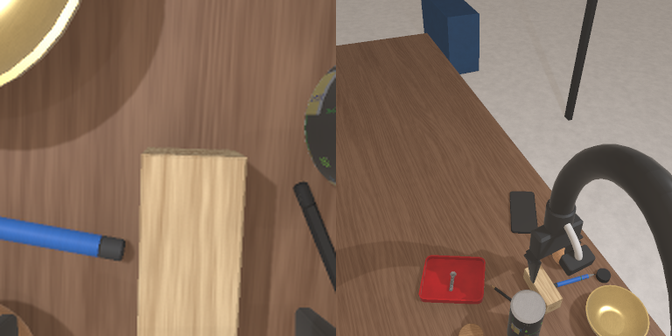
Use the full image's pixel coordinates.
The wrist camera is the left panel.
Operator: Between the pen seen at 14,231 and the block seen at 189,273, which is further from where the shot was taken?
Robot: the pen
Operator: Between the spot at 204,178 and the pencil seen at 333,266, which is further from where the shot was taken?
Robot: the pencil seen at 333,266
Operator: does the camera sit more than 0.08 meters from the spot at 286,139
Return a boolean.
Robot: true
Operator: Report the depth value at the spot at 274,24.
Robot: 19.3 centimeters
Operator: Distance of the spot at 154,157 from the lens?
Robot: 16.0 centimeters
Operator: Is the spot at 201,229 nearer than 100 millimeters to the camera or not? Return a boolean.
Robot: false
